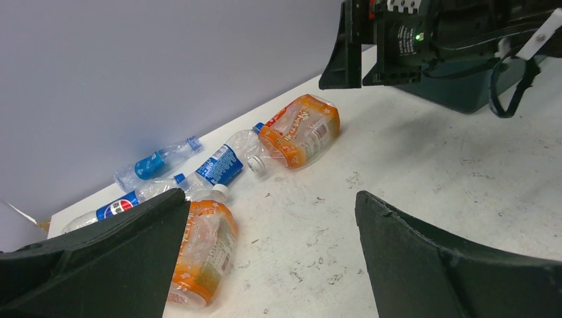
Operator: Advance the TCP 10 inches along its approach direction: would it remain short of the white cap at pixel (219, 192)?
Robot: Nope
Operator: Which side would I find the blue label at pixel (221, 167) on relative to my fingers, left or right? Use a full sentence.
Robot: The blue label at pixel (221, 167) is positioned to the gripper's left.
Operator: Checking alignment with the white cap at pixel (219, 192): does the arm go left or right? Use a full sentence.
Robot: To grasp the white cap at pixel (219, 192), the jaws have to slide left.
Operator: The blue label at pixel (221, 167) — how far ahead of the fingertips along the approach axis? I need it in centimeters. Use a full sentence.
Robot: Counting only the direction the gripper points, the blue label at pixel (221, 167) is ahead of the jaw tips by 24.7 centimeters.
